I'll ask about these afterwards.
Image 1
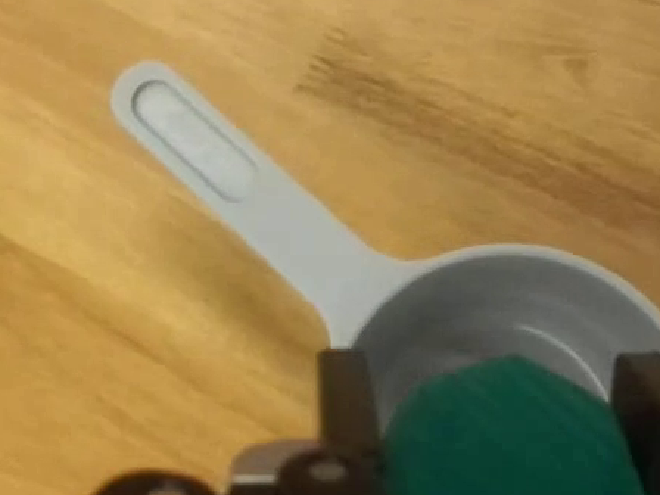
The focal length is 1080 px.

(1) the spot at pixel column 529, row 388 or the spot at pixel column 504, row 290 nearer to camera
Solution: the spot at pixel column 529, row 388
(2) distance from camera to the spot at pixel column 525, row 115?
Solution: approx. 12.3 inches
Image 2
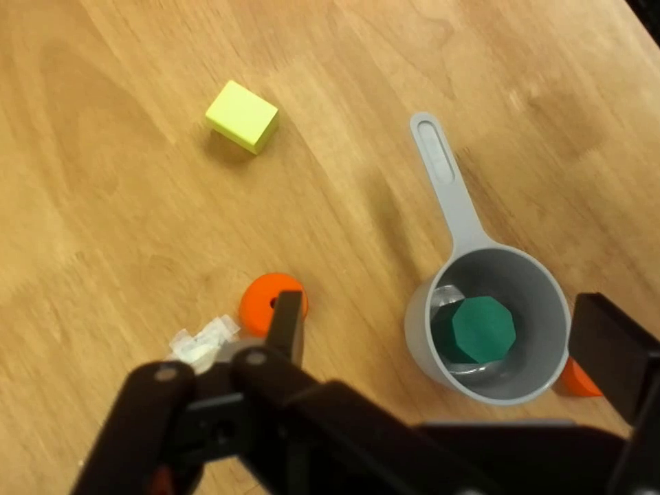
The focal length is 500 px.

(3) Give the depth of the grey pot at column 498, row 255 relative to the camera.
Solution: approx. 11.2 inches
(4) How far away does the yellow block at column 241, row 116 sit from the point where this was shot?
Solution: approx. 11.9 inches
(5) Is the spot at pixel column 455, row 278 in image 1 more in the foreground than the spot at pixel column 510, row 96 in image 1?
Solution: yes
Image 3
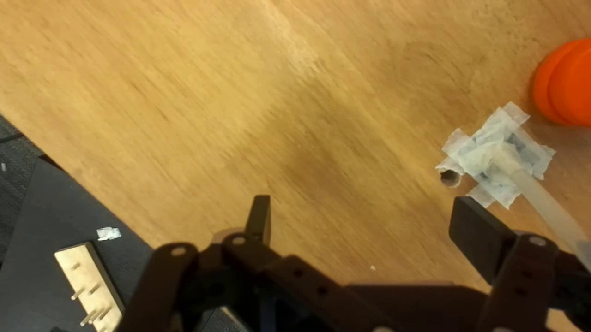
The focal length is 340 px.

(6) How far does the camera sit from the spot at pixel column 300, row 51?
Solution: approx. 6.2 inches
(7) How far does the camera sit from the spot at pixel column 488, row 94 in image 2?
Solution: approx. 14.5 inches
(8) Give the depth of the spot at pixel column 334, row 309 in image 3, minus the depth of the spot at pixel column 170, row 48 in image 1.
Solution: -9.8 inches
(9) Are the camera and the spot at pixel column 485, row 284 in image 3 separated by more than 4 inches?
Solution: yes
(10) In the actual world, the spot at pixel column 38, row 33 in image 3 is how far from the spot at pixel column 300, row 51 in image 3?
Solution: approx. 5.1 inches
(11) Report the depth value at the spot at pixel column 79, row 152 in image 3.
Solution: approx. 7.2 inches
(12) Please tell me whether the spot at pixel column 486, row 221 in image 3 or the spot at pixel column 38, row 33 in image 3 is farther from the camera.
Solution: the spot at pixel column 38, row 33 in image 3
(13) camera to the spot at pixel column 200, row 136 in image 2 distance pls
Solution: approx. 12.7 inches
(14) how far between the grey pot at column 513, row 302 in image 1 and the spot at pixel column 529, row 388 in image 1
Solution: approx. 3.8 inches
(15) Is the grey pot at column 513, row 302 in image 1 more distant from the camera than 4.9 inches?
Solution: yes
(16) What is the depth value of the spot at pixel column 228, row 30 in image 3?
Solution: approx. 6.2 inches
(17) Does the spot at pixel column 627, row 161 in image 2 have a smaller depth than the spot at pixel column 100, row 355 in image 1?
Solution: no
